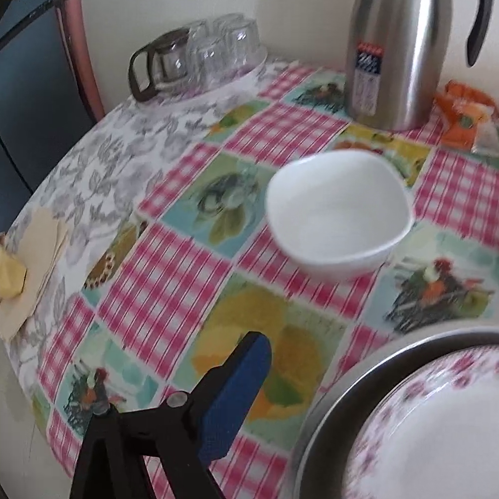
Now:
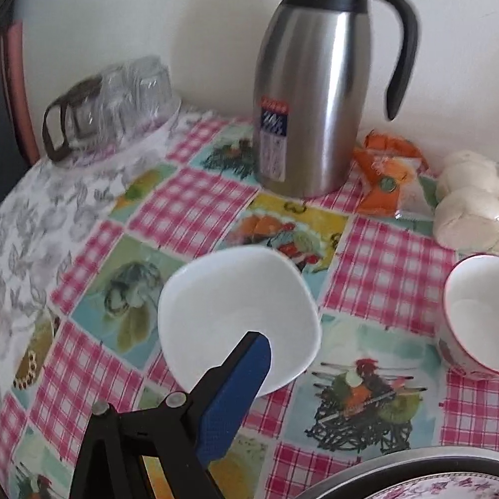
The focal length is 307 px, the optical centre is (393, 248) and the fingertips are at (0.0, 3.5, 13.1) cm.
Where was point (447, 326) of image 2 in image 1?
out of view
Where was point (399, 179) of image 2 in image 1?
[476, 119]
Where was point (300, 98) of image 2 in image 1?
[392, 44]
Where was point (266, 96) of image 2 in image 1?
[363, 41]
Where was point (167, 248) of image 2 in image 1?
[265, 162]
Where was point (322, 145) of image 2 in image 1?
[408, 87]
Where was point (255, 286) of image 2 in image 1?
[357, 182]
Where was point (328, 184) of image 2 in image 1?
[412, 121]
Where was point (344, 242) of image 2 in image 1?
[427, 166]
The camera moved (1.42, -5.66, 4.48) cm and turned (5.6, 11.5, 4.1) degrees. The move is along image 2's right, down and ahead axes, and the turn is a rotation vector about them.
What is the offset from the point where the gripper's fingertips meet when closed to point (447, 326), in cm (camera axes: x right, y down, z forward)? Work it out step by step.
In image 1: out of view, so can't triangulate
Depth ≈ 22.1 cm
Right of the camera ≈ 4.0 cm
Down from the camera ≈ 5.8 cm
From the fingertips = (right, down, depth) - fingertips = (4.0, 5.8, 22.1) - (0.0, 3.5, 13.1) = (4.0, 2.3, 9.0) cm
Between the fingers? no
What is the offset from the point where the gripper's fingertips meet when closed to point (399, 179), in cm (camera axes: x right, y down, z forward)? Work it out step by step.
In image 1: (476, 119)
Lens distortion: too large to triangulate
Depth ≈ 34.8 cm
Right of the camera ≈ 0.7 cm
Down from the camera ≈ -8.0 cm
From the fingertips = (right, down, depth) - fingertips = (0.7, -8.0, 34.8) - (0.0, 3.5, 13.1) = (0.7, -11.5, 21.7) cm
Between the fingers? no
